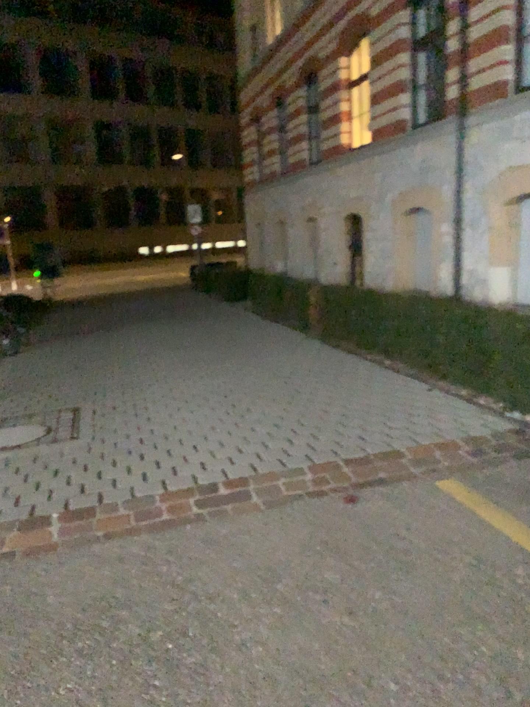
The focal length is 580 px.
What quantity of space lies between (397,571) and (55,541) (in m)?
1.84

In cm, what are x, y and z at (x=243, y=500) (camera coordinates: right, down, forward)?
(-13, 93, 350)

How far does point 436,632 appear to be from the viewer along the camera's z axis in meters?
2.21

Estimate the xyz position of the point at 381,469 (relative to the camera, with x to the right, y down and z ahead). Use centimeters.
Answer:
(76, 80, 372)

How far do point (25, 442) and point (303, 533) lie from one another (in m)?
2.76

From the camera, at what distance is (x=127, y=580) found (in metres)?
2.74

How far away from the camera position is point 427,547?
9.21ft

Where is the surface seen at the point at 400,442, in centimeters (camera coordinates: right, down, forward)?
(97, 68, 411)

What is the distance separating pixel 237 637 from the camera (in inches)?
89.1

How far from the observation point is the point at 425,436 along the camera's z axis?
4.16 meters

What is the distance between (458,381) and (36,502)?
136 inches

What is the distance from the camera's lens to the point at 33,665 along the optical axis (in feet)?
7.26

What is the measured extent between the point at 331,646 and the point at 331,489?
54.7 inches

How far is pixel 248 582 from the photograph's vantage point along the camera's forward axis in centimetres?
262

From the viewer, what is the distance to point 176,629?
2.34 m

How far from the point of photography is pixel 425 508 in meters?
3.20

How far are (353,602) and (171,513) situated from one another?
1329 mm
